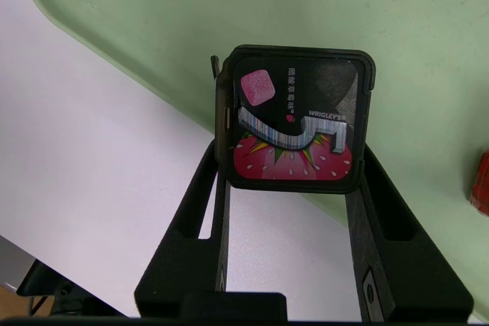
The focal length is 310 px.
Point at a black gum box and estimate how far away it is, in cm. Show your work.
Position in the image: (294, 91)
Endpoints: (216, 115), (366, 123)
Size in pixels = sqrt((366 - 216)^2 + (123 - 115)^2) = 150 px
True size ≈ 4.5 cm
Depth = focal length * true size / size in pixels = 310 * 4.5 / 150 = 9.3 cm
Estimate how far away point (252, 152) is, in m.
0.095
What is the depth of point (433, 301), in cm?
6.9
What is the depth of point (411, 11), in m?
0.152
